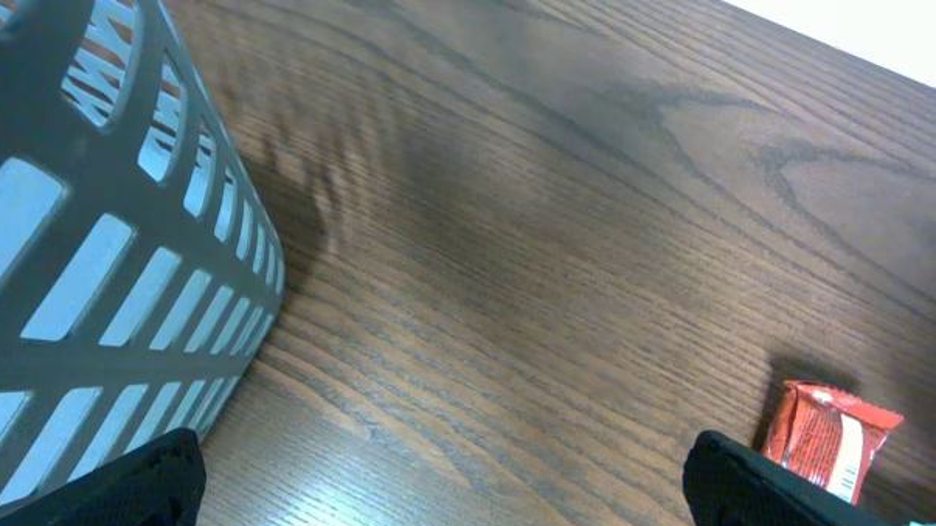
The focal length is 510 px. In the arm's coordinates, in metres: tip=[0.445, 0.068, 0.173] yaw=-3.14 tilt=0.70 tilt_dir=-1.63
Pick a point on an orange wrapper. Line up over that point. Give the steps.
Orange wrapper: pixel (831, 429)
Going straight down, the gripper lands at: (419, 425)
Error right in the picture ≈ 0.200 m
Error up in the picture ≈ 0.001 m
Picture right, in the arm's axes = (cos(yaw), sin(yaw)) = (cos(-3.14), sin(-3.14)) = (-1.000, -0.002)
Picture up, in the arm's axes = (-sin(yaw), cos(yaw)) = (0.002, -1.000)
Move = error right × picture right + error up × picture up = 0.200 × (-1.000, -0.002) + 0.001 × (0.002, -1.000) = (-0.200, -0.001) m
Goal = tip + move = (0.445, 0.068) + (-0.200, -0.001) = (0.245, 0.067) m
Distance to move = √((-0.200)² + (-0.001)²) = 0.200 m
Lined up already (within 0.02 m)? 0.200 ≥ 0.02, so no
